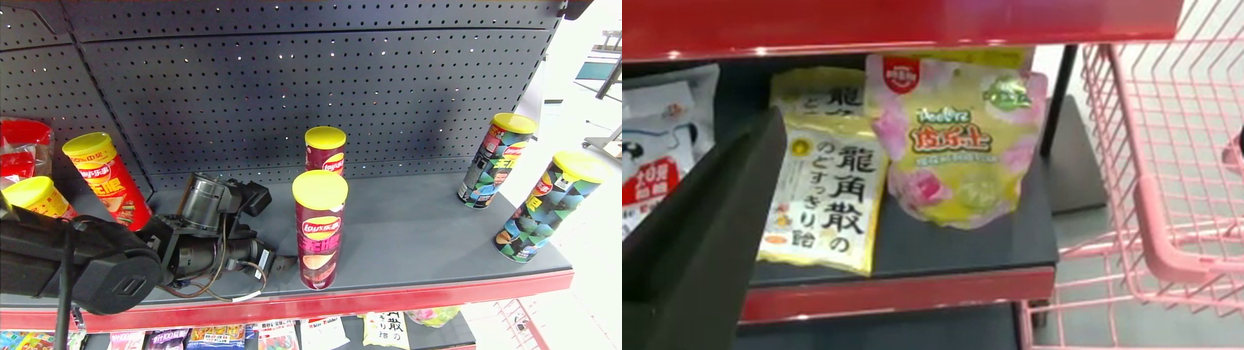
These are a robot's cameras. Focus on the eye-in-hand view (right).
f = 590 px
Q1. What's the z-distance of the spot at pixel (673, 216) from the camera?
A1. 9.2 cm.

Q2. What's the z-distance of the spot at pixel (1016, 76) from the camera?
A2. 54.2 cm.

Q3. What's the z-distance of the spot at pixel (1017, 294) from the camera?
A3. 67.5 cm.

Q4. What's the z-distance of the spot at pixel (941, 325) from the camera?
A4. 101.9 cm.

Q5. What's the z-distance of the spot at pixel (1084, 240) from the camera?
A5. 122.0 cm.

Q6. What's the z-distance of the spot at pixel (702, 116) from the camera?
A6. 71.9 cm.

